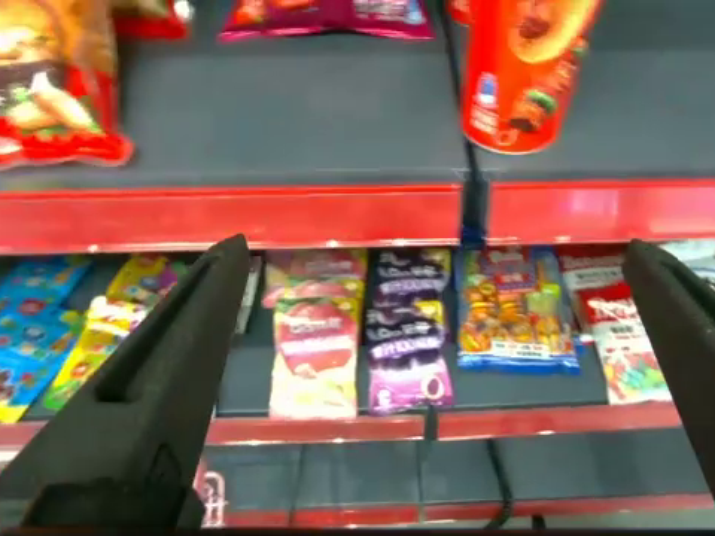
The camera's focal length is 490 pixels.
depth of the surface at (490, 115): 28.2 cm
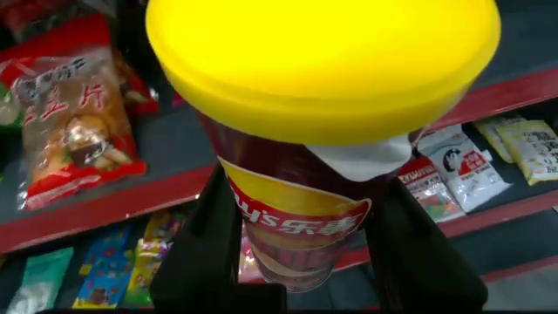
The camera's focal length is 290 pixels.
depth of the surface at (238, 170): 6.3 cm
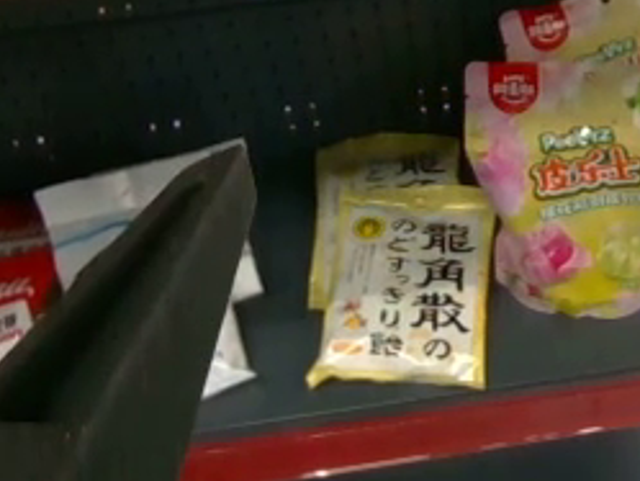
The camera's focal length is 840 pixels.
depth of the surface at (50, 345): 9.3 cm
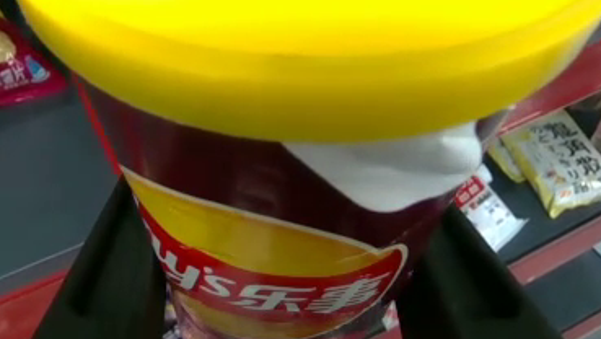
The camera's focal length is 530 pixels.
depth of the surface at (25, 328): 29.4 cm
